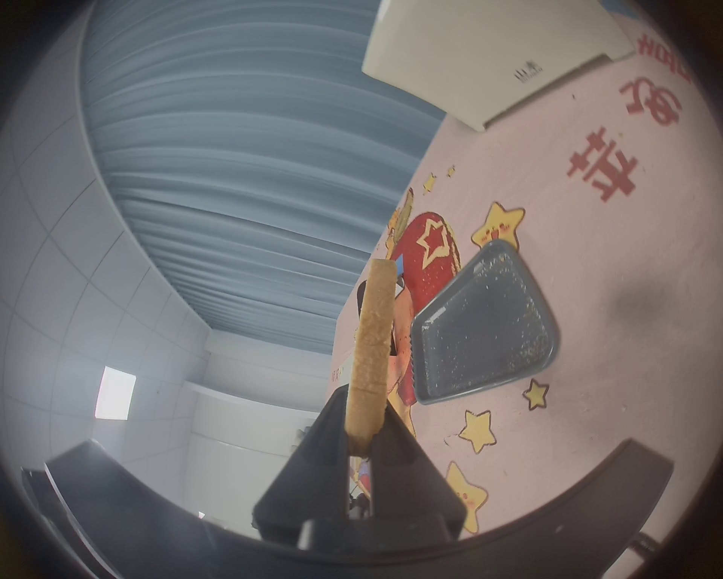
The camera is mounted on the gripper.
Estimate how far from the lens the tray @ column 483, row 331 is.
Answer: That's 14.6 cm.
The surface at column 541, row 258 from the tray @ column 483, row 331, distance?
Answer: It comes to 7.4 cm.
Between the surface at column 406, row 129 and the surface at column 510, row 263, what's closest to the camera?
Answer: The surface at column 510, row 263 is nearer.
